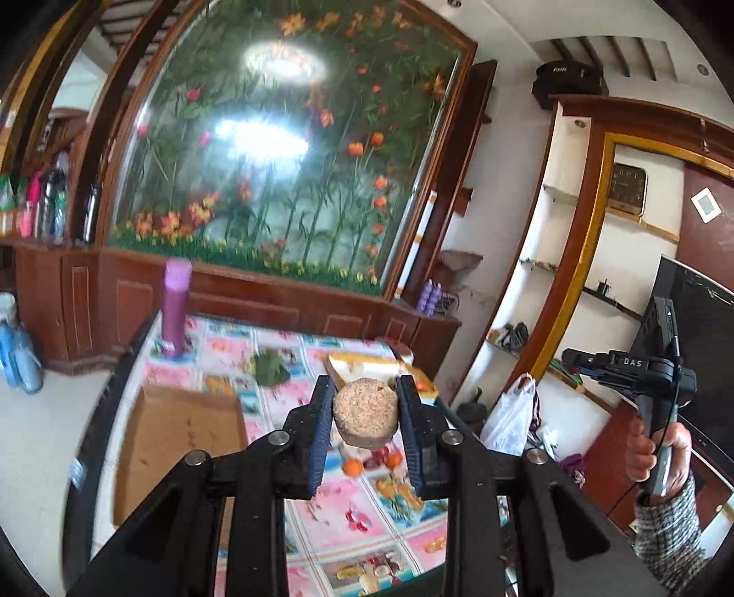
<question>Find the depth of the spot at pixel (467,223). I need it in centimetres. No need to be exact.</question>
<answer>212</answer>
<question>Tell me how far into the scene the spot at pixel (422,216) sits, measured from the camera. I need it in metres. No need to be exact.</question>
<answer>1.77</answer>
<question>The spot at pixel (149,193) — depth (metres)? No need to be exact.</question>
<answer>1.05</answer>
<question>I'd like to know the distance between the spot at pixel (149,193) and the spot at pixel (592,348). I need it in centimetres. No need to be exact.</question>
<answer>247</answer>
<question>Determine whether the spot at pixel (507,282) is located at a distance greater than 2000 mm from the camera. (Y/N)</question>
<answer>N</answer>
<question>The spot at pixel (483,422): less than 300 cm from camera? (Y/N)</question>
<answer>Y</answer>
